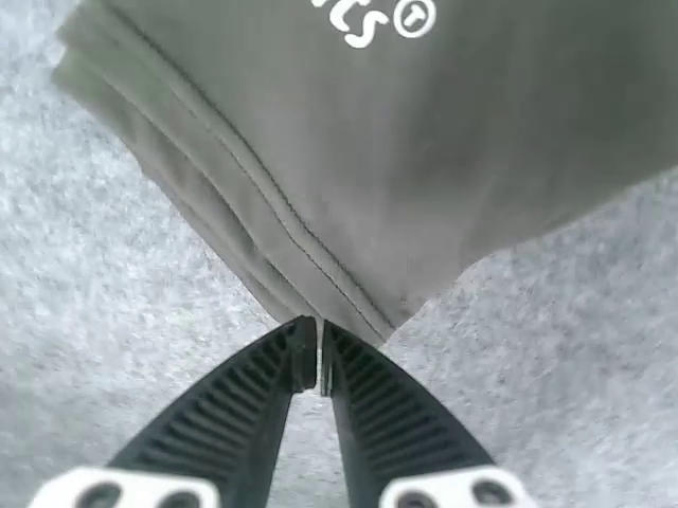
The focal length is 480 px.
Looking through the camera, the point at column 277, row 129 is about 7 in away.
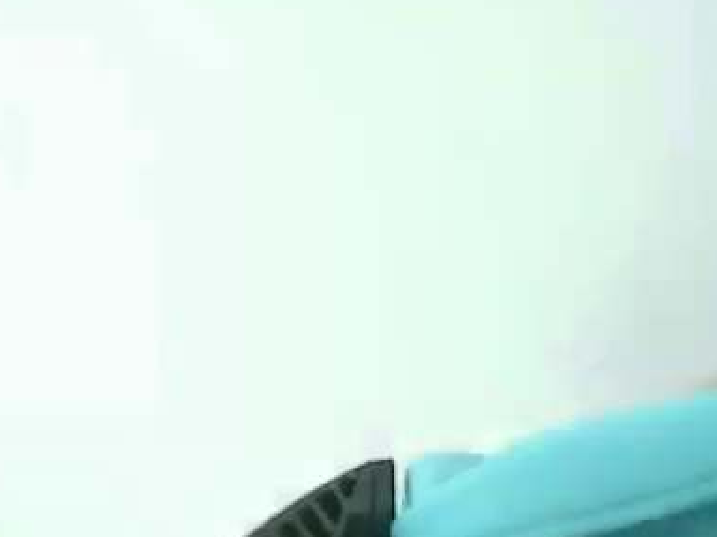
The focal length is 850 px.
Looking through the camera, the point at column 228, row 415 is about 21 in away.
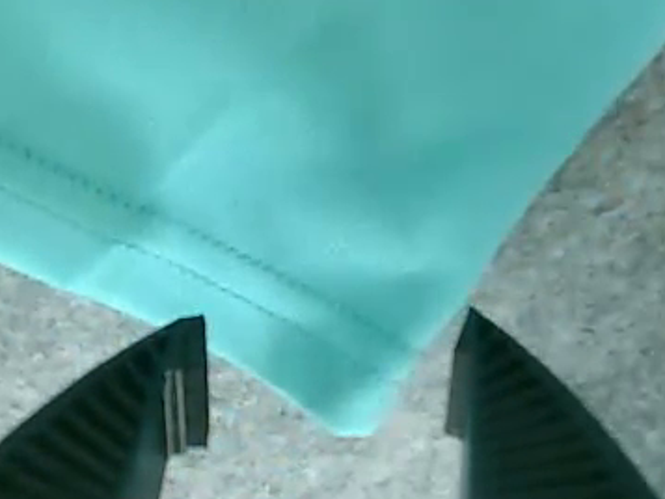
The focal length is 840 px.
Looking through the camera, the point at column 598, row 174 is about 7 in away.
